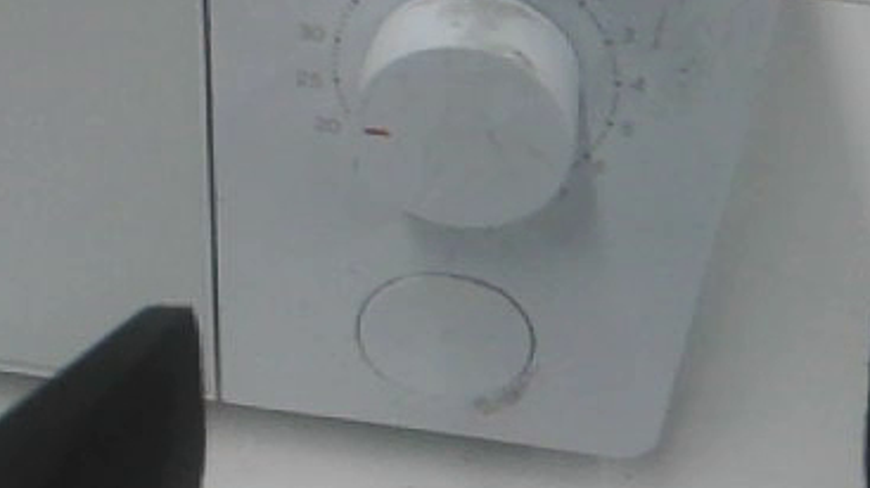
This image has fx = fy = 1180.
**Is the round button @ <449, 342> to the gripper's left or to its right?**
Left.

**If the end effector travels 5 centimetres straight along where it's pointed, does it stop short of the round button @ <449, 342>? (Y/N)**
Y.

